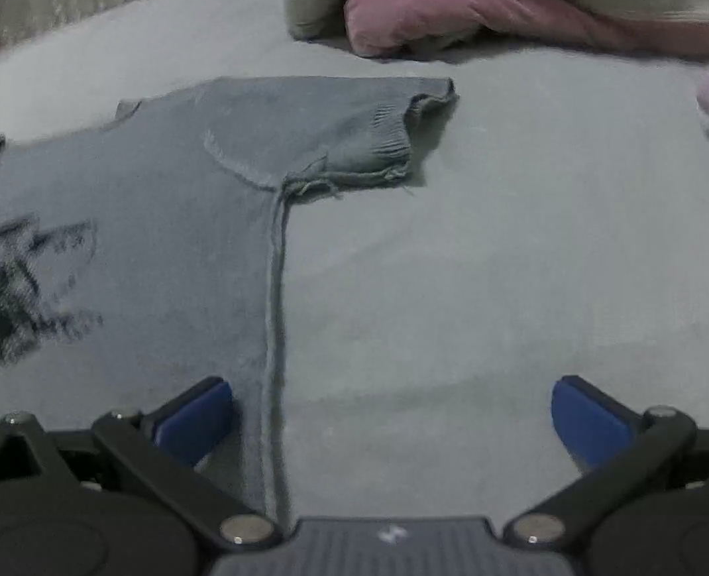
1. Who is nearer to the camera, the spot at (491, 172) or the spot at (440, 72)?
the spot at (491, 172)
2. Who is nearer to the camera, the spot at (348, 459) or the spot at (120, 292)?
the spot at (348, 459)
3. Who is nearer to the camera, the spot at (387, 50) or the spot at (57, 170)?
the spot at (57, 170)
4. How far does the camera sit from the spot at (12, 188)? Roughly is fine. Write numbers in words.
twelve inches
5. how far apart the spot at (387, 50) and the spot at (57, 170)
Roughly is fine. Write numbers in words.
twelve inches
